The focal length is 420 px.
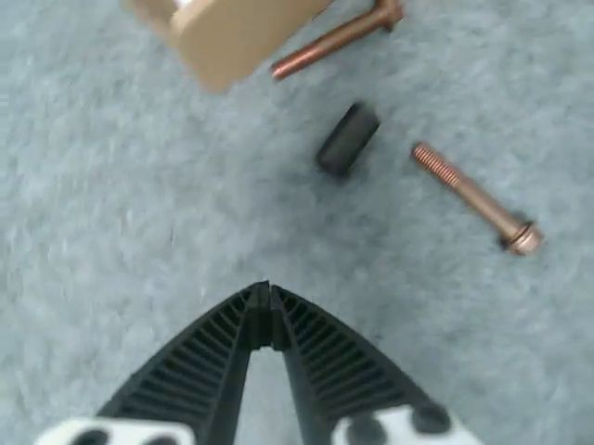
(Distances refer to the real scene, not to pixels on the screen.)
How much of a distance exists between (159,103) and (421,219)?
15.6cm

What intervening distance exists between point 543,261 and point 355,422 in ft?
0.590

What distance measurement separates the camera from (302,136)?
22.6 cm

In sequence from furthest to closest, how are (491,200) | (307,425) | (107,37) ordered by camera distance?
(107,37), (491,200), (307,425)

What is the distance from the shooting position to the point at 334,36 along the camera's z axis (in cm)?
22.1

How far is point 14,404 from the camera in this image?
0.723ft

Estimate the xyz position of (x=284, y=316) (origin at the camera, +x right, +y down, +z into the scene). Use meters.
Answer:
(-0.003, 0.026, 0.114)

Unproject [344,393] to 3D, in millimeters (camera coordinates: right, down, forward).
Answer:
(10, 35, 85)

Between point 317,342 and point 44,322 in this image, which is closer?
point 317,342

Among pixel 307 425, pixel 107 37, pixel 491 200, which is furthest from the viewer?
pixel 107 37

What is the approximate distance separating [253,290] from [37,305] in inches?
6.35

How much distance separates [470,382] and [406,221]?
86 millimetres

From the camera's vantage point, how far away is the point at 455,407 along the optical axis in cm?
20.8

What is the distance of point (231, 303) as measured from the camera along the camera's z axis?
0.389ft

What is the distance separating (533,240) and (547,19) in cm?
12.2

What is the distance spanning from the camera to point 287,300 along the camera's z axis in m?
0.122

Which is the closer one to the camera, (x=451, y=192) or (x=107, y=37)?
(x=451, y=192)

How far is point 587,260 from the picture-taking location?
0.211 metres

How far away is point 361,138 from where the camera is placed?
210 millimetres

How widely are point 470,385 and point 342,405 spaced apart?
155mm

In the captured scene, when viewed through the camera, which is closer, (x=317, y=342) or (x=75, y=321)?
(x=317, y=342)

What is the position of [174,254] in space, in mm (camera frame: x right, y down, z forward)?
(-64, 17, 223)

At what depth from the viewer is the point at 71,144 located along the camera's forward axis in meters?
0.234
